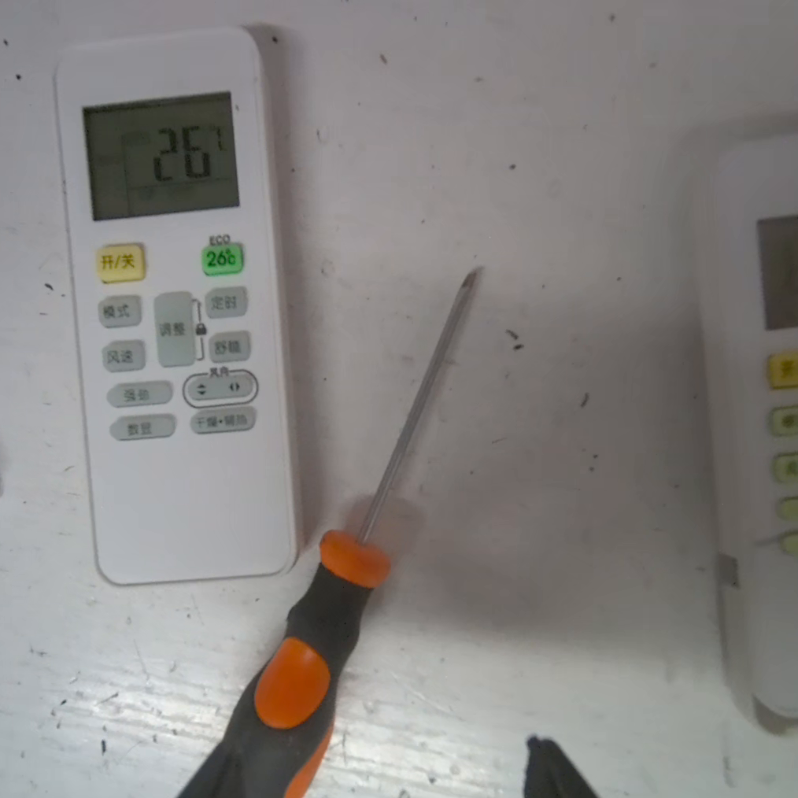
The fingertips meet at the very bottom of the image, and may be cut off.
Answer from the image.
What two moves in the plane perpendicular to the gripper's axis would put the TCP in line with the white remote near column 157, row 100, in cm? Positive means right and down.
(-5.5, -10.4)
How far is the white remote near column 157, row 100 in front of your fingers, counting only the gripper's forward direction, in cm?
9.4
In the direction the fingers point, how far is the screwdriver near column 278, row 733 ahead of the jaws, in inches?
1.0
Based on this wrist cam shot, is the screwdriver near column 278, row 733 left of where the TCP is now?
Yep.
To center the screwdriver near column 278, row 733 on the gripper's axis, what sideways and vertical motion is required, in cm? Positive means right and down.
(-2.5, 2.4)
